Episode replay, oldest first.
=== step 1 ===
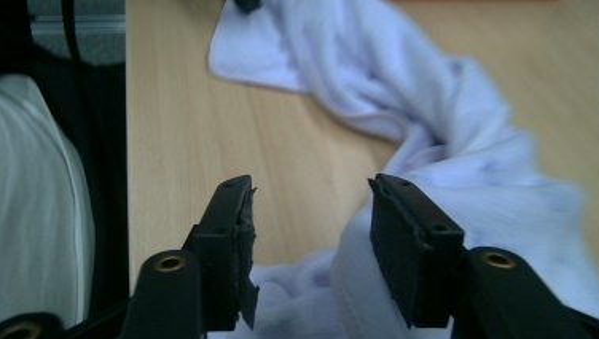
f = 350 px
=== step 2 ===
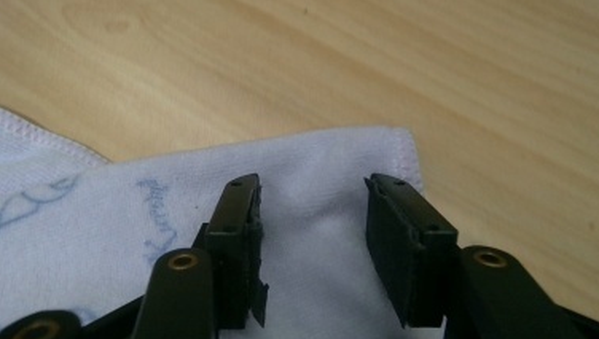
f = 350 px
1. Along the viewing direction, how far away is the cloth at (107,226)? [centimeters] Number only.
8.8
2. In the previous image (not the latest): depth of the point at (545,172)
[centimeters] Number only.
26.5
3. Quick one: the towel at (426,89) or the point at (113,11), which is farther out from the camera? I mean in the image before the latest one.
point at (113,11)
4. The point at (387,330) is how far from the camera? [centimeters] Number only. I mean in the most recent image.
8.8
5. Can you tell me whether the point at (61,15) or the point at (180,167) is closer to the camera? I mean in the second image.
point at (180,167)
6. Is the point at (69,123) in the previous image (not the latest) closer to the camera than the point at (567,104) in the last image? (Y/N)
N
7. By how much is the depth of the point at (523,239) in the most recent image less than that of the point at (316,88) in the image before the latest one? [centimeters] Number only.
14.0
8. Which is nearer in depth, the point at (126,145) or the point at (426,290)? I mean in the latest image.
point at (426,290)
